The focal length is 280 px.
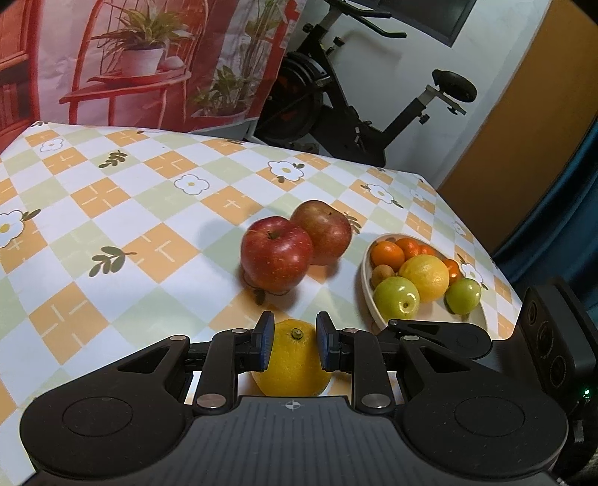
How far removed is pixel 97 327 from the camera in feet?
0.555

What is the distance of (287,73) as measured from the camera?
3.787 ft

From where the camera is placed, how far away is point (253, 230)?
230 mm

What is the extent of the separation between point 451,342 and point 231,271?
0.197 meters

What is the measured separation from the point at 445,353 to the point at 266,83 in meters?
1.316

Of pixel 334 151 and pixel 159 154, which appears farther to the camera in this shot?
pixel 334 151

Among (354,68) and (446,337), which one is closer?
(446,337)

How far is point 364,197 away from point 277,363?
1.189 ft

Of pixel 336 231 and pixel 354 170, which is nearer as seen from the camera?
pixel 336 231

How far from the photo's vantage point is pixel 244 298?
0.241 meters

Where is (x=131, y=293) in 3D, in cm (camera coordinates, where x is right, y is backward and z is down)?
(-13.3, -20.0, 3.3)

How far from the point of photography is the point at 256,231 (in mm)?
228

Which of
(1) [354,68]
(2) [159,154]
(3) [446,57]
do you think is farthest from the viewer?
(1) [354,68]

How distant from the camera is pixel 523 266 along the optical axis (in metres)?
0.698

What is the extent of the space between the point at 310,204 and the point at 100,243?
20.9 centimetres

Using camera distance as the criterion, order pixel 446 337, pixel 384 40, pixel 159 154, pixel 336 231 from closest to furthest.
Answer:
pixel 446 337
pixel 336 231
pixel 159 154
pixel 384 40

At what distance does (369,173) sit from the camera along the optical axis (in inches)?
20.75

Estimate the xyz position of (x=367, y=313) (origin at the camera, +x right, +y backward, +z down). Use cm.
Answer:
(7.6, -27.8, 6.3)

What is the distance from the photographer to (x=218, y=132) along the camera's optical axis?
1.099 meters

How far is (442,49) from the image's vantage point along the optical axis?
3.172 feet

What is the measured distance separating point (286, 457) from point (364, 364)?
43 millimetres

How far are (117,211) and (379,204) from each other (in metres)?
0.386

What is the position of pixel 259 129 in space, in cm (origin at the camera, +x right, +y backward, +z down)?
(-18.5, -138.8, -65.4)
